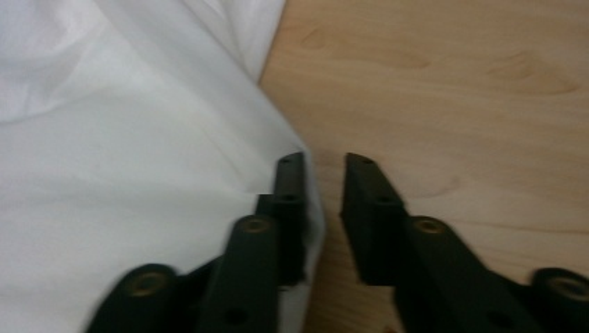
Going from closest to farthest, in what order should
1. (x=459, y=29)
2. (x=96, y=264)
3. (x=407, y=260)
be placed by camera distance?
(x=407, y=260), (x=96, y=264), (x=459, y=29)

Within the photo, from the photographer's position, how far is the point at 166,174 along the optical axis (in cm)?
11.5

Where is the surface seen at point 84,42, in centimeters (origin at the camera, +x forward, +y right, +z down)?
(15.5, -10.8, -6.4)

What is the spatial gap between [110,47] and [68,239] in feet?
0.32

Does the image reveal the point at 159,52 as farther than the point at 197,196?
Yes

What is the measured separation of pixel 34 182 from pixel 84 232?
0.03 metres

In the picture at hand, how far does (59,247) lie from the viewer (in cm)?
10.1

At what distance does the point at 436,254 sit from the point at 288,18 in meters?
0.15

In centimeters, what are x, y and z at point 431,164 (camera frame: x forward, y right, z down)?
(13.2, 6.0, -0.1)

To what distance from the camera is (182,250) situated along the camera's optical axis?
9.8 cm

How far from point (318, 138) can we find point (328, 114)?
1.3 cm

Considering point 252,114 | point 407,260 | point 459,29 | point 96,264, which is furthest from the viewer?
point 459,29

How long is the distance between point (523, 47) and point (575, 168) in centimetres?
6.7

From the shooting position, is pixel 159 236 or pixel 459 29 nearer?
pixel 159 236

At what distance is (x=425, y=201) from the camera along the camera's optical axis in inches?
4.96

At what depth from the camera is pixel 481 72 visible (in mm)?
150

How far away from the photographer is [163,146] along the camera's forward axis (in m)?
0.12

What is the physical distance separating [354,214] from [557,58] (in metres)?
0.15

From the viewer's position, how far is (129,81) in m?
0.14

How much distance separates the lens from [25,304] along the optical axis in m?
0.10

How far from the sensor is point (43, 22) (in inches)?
6.37

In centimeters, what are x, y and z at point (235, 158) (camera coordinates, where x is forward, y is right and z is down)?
(11.7, -2.3, -0.3)
